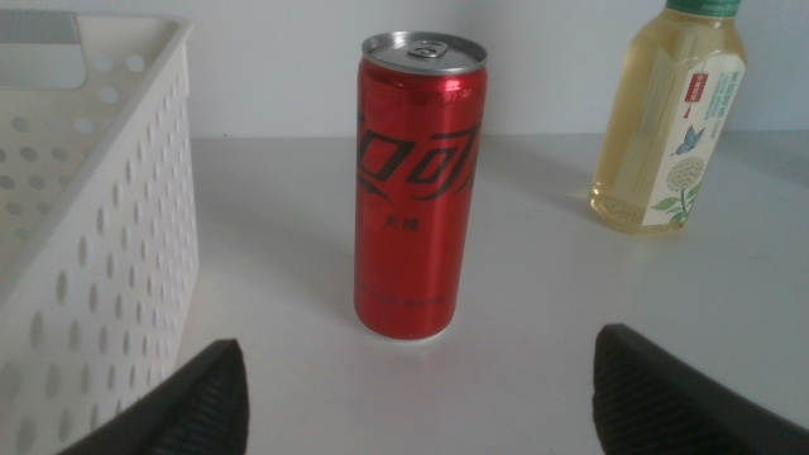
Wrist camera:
Sorting objects by depth in ascending order, with depth measured from the camera, which comes last, the bottle at 687,57 or the white perforated dustbin? The bottle.
In a left-right mirrored copy of the photo, which side of the white perforated dustbin is the bottle at 687,57 on, right or left? Left.
If the gripper moves right in the camera's view, relative to the white perforated dustbin is it heading toward it or away from it? Away from it.
Hand placement for shoving the bottle at 687,57 away from the gripper: right or left side of it, from the camera's view? Left.
If the white perforated dustbin and the bottle at 687,57 were slid sideways until both sat on one line of sight from the camera, which would block the view of the other, the white perforated dustbin or the bottle at 687,57? The white perforated dustbin.
